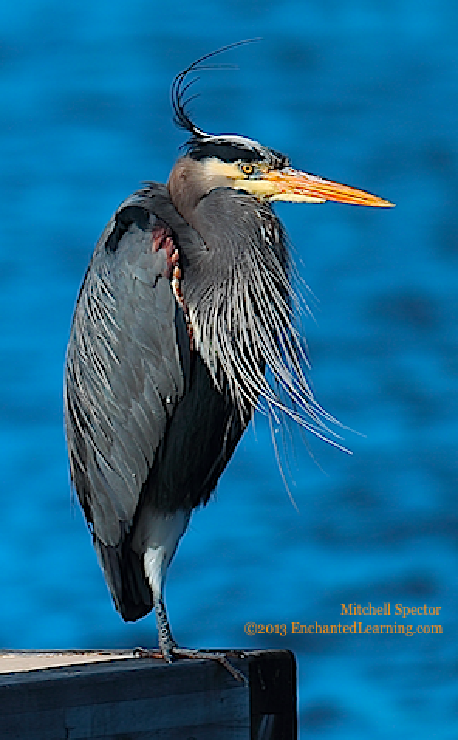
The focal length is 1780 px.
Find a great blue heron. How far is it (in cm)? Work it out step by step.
Pixel: (181, 347)
Endpoints: (116, 607), (209, 54)
Apparent size = √((209 - 116)² + (607 - 54)²) = 561 px
True size ≈ 63.0 cm
Depth = focal length · true size / apparent size = 1780 · 63.0 / 561 = 199.9 cm
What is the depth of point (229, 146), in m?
1.990
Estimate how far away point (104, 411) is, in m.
2.025
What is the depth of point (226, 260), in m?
1.979
